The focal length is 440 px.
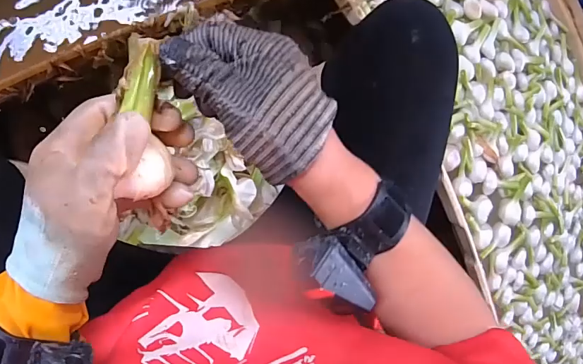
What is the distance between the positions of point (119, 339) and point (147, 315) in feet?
0.095

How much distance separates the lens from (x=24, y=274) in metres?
0.217

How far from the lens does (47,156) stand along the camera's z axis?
8.99 inches

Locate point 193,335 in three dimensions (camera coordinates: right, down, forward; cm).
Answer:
(-6.2, 10.4, 27.8)

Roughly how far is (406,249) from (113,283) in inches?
14.15

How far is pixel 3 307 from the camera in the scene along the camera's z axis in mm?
215

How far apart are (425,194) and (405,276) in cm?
18.5

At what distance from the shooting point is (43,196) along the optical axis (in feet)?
0.718

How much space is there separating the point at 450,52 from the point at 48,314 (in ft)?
1.471

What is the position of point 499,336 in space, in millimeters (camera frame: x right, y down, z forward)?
(171, 118, 300)

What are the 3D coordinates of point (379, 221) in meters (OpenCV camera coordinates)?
(0.057, 0.025, 0.276)

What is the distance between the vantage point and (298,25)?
88.1 cm

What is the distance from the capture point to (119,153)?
0.743 feet

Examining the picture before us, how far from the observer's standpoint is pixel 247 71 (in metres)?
0.253

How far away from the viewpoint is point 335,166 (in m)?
0.270

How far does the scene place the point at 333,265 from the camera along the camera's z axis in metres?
0.263
